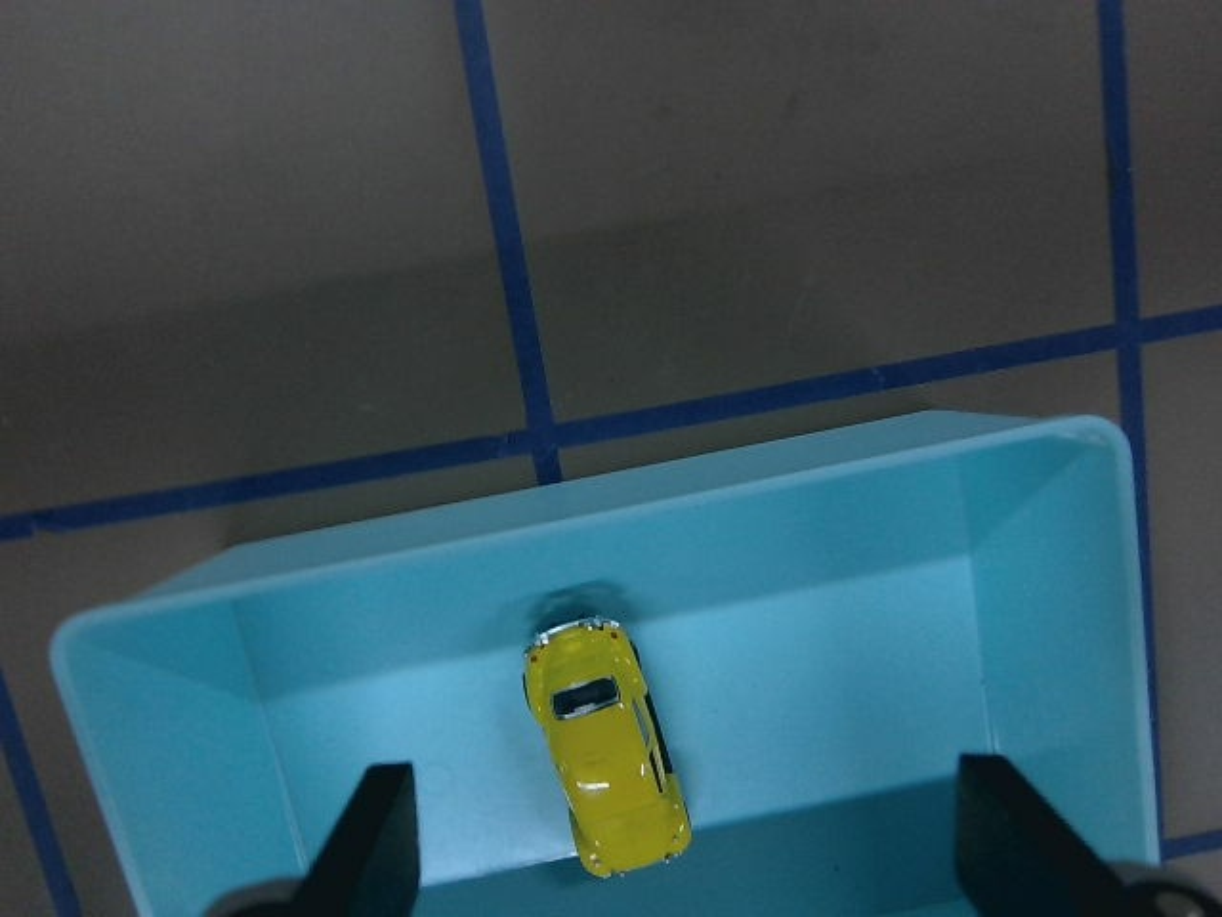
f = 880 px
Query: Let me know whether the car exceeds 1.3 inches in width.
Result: Yes.
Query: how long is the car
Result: About 4.0 inches.
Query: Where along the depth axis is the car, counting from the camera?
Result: About 13.5 inches.
